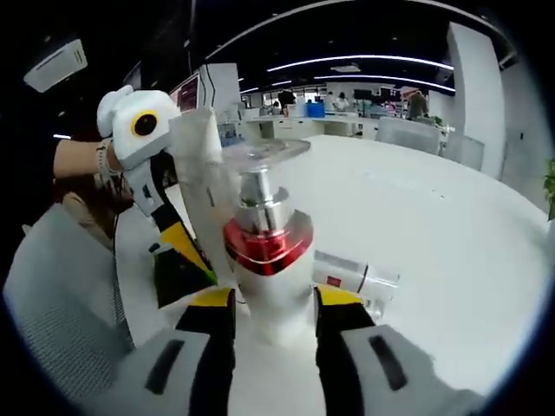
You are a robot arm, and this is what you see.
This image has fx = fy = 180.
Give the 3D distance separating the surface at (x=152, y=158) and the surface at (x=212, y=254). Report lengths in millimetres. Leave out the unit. 121
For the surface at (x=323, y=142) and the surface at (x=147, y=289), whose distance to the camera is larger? surface at (x=323, y=142)
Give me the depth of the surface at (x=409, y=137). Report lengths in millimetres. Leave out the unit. 880
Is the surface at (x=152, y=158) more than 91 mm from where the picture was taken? Yes.
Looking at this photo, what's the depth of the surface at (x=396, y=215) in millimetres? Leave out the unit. 282
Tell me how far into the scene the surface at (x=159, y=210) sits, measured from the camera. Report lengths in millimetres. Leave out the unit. 139
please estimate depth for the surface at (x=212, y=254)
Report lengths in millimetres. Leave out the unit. 129
